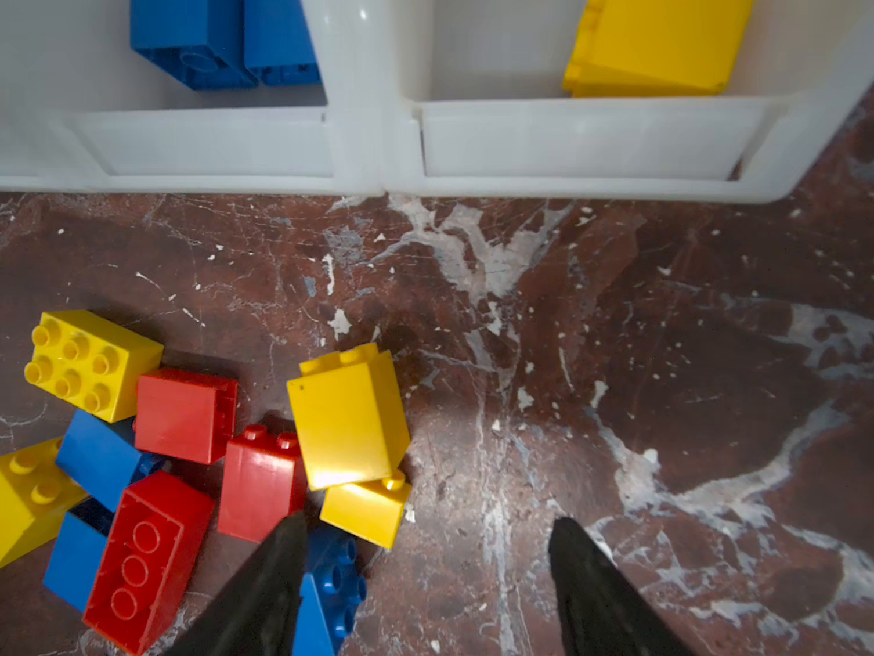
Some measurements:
Prompt: Suppose a caption reads 'the yellow brick seen at (345,398) appears on the right side of the yellow lego seen at (90,359)'. Is the caption correct?
Response: yes

Prompt: After flipping this image so top swaps with bottom, is the yellow lego seen at (90,359) on the left or right?
Response: left

